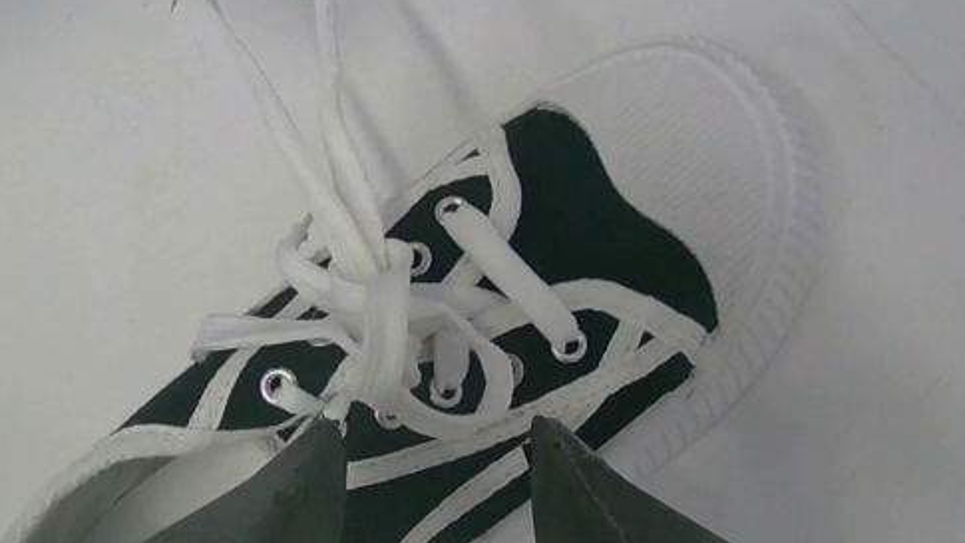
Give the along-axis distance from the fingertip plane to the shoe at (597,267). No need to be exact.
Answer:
2 in.
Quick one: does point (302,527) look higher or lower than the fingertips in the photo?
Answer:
Lower.
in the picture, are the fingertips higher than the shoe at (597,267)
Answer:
No.
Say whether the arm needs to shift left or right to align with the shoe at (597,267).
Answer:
Right.
